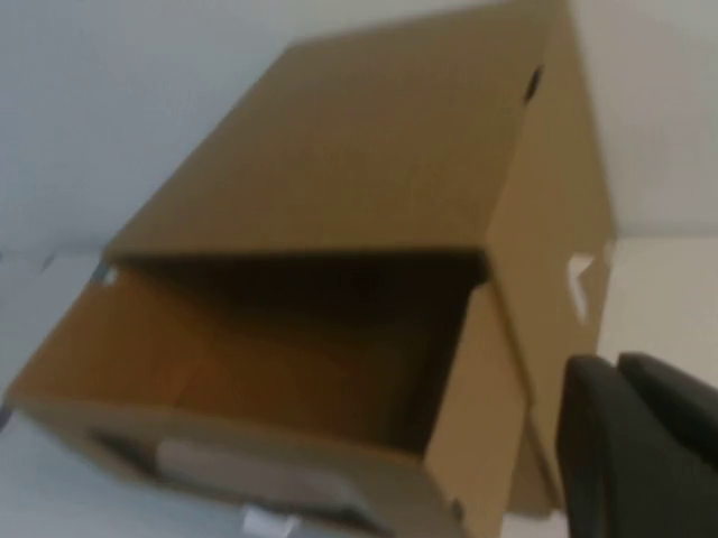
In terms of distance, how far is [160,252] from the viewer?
0.49 m

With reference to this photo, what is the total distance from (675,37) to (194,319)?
466 mm

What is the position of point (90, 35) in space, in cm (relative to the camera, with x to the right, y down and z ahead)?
(-28.3, -26.4, 74.6)

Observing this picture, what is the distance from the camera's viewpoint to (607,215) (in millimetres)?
655

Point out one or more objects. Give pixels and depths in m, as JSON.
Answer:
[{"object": "open drawer", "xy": [282, 337], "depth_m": 0.611}, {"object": "outer shell", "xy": [381, 147], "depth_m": 0.482}]

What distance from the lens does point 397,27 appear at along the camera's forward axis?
614 millimetres

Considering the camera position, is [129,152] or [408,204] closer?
[408,204]

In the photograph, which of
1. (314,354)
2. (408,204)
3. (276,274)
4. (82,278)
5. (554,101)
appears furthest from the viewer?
(82,278)

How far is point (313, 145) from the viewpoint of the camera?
1.714 feet

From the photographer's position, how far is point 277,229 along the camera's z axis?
454 millimetres

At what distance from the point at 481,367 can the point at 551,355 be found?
112 millimetres

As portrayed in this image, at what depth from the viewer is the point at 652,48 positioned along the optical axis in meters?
0.56

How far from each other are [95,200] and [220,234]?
54.8cm

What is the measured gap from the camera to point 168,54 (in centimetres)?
73.0

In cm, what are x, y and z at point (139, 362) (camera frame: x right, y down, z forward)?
(-17.2, 7.1, 55.7)

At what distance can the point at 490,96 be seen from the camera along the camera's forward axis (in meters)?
0.47

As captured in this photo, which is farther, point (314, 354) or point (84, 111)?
point (84, 111)

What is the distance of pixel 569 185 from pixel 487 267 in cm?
19.2
